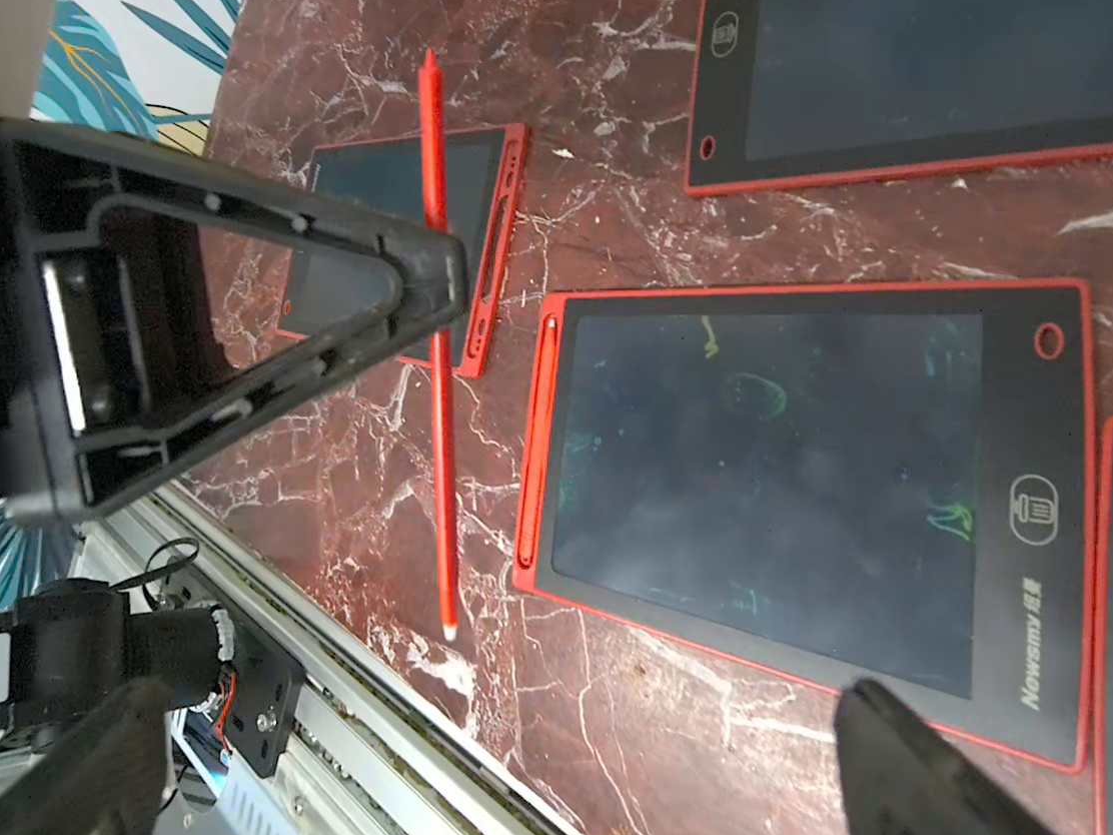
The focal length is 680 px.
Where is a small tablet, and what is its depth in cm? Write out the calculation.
Position in the image: (808, 462)
Opposite edges: (519, 510), (1087, 525)
Apparent size = sqrt((1087 - 519)**2 + (525 - 510)**2) = 568 px
Physical size ~ 22.3 cm
Distance = focal length * physical size / apparent size = 680 * 22.3 / 568 = 26.7 cm
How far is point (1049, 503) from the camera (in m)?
0.22
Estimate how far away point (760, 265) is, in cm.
29.7
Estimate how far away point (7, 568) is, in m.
0.68
